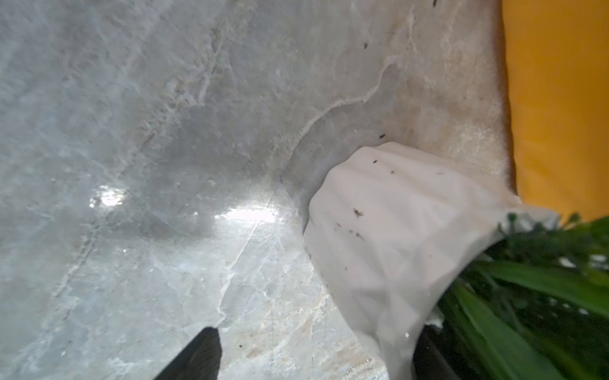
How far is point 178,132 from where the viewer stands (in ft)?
0.36

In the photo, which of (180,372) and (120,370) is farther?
(120,370)

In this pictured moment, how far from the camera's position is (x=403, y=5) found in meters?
0.12

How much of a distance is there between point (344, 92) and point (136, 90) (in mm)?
87

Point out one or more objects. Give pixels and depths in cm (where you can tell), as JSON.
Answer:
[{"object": "storage box", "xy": [554, 75], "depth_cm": 11.9}, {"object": "pink potted gypsophila", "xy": [385, 243]}]

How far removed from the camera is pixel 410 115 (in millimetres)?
142

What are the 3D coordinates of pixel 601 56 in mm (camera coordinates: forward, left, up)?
(97, -118, 50)

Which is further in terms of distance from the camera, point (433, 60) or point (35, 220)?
point (433, 60)

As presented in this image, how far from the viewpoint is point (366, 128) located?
136 millimetres

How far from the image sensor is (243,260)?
14.1cm

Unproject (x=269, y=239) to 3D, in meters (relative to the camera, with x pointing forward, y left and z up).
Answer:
(0.141, 0.018, -0.025)

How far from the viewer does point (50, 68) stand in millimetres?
92

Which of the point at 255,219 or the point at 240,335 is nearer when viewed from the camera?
the point at 255,219

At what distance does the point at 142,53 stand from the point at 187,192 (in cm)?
5.3

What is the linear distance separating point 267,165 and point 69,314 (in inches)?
4.26

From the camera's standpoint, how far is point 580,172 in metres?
0.13

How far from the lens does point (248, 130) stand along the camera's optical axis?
0.389 ft

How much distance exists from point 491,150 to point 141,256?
0.22 meters
